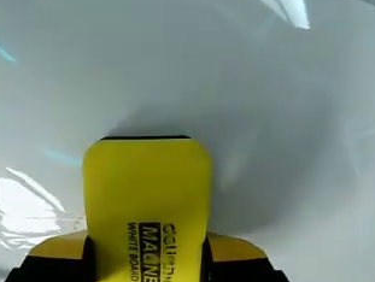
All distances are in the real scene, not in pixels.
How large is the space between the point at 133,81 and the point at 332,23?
0.431 ft

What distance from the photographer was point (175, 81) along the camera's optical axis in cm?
11.9

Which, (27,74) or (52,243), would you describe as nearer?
(52,243)

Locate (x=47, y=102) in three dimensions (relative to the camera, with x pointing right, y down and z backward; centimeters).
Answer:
(-6.8, -1.9, -10.9)

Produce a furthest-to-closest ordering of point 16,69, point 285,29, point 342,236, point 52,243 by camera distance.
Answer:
point 342,236, point 285,29, point 16,69, point 52,243

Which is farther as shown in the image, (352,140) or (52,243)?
(352,140)

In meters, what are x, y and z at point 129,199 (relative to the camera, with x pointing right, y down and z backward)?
(-0.020, 0.020, -0.085)

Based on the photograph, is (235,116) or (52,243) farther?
(235,116)

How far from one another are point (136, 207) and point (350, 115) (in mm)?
140

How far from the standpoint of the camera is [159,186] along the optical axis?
0.285 feet

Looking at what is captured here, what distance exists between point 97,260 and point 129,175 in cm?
3.7

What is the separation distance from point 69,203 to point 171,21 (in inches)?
4.14

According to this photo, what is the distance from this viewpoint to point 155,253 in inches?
3.46

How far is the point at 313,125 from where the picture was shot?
13.5 cm

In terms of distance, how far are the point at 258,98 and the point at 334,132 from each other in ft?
0.190

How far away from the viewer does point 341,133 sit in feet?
0.457

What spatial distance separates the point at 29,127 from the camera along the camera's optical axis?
0.109m

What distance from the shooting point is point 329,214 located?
5.63 inches

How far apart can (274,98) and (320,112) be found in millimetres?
33

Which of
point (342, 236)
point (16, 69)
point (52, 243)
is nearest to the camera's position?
point (52, 243)

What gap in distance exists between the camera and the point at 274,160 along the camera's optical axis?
0.132 m

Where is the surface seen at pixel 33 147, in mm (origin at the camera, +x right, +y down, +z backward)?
(-76, 4, -110)

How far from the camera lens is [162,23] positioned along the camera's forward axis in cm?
11.5
